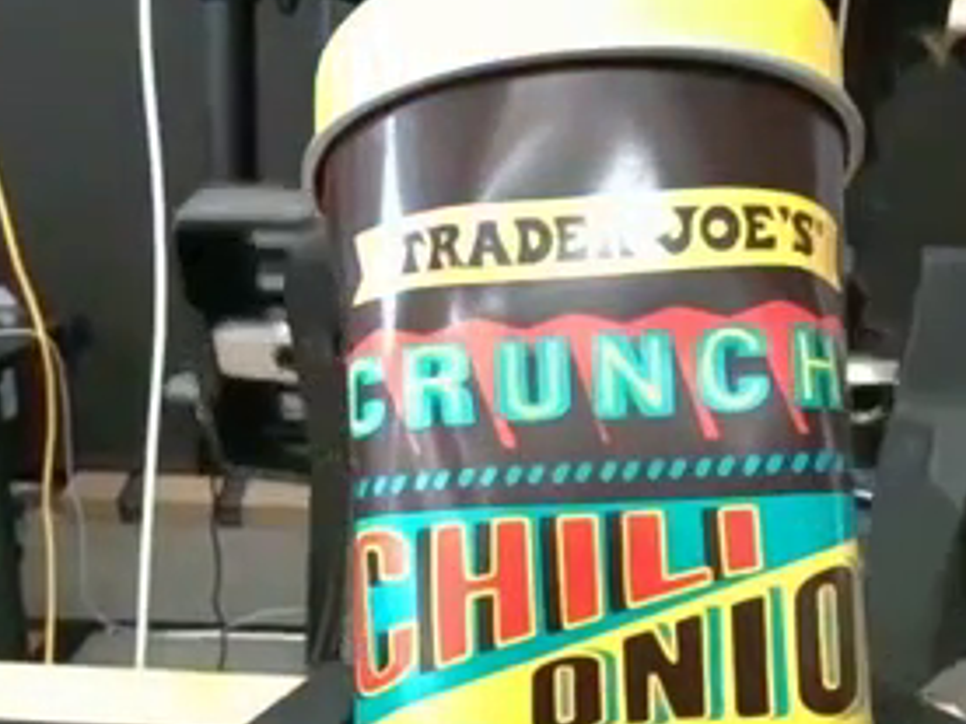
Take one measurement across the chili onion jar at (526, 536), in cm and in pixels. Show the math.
Real size ≈ 4.0 cm
Edge pixels: (343, 546), (854, 520)
Size in pixels = √((854 - 343)² + (546 - 520)²) = 512 px
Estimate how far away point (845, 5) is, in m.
0.16
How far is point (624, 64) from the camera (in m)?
0.08
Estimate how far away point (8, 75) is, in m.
2.21
